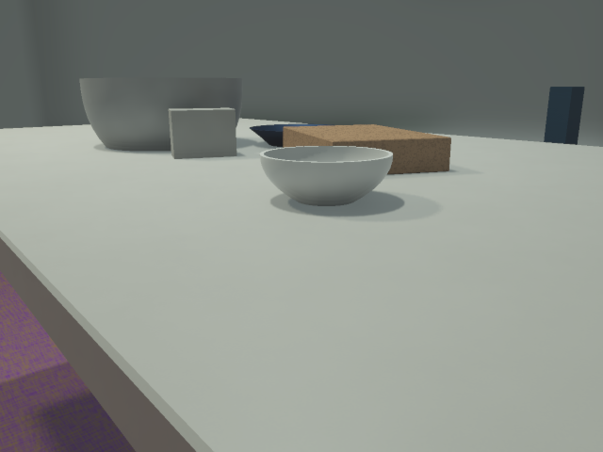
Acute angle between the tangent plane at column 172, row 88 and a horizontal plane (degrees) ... 89°
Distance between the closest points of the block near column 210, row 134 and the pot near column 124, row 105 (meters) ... 0.022 m
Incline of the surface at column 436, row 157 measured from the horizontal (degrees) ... 90°
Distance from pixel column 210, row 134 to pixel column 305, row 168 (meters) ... 0.305 m
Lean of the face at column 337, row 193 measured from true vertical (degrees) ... 45°
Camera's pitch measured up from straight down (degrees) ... 75°
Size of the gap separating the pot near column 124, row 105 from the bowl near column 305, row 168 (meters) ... 0.288 m
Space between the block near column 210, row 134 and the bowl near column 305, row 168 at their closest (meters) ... 0.219 m
